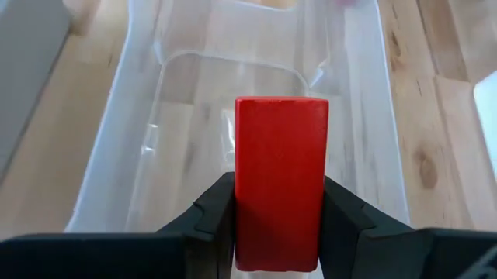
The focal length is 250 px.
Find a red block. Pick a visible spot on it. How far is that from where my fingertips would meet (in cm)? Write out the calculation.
Where the fingertips would meet: pixel (273, 185), depth ≈ 11.0 cm
Red block: pixel (282, 123), depth ≈ 8.1 cm
Ahead = object depth - fingertip depth = 8.1 - 11.0 = -2.9 cm
Right of the fingertips ≈ 0.0 cm
Down from the fingertips ≈ -2.5 cm
Straight-line distance = √(ahead² + right² + down²) = √((-2.9)² + 0.0² + (-2.5)²) = 3.8 cm
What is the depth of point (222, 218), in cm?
6.9
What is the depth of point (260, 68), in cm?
21.6
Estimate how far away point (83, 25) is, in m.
0.20
